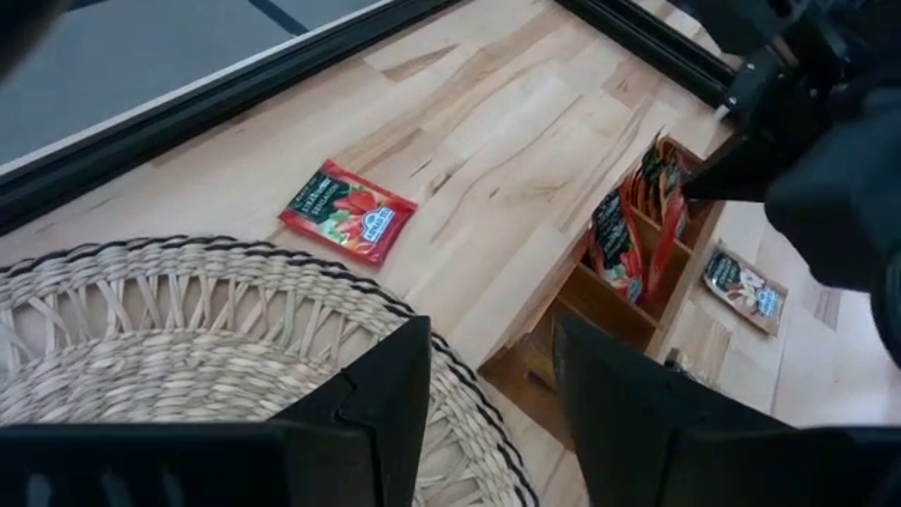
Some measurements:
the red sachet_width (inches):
2.9
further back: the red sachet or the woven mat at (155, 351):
red sachet
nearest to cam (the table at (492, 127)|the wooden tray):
wooden tray
